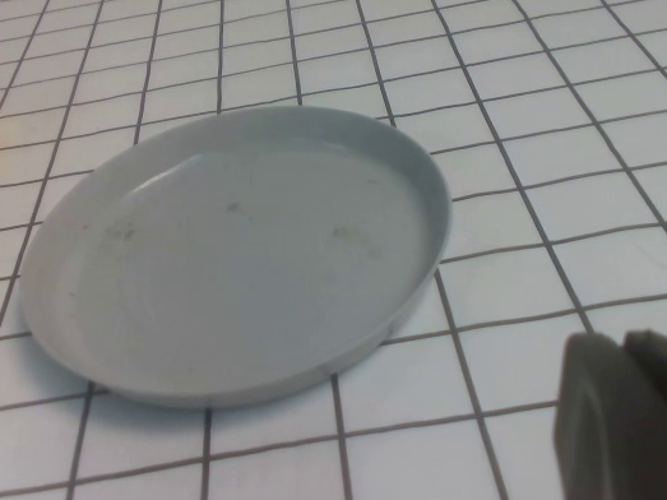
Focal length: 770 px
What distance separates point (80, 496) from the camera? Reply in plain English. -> Around 284 millimeters.
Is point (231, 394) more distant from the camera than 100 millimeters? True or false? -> True
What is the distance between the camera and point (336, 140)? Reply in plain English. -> Looks like 418 millimeters.
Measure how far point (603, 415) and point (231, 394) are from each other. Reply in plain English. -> 207 millimeters or so.
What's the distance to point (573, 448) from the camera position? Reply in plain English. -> That's 114 millimeters.
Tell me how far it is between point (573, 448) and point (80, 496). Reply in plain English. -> approx 221 millimeters
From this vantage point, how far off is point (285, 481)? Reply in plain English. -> Point (285, 481) sits about 273 millimeters away.
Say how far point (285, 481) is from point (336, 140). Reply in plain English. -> That's roughly 203 millimeters.
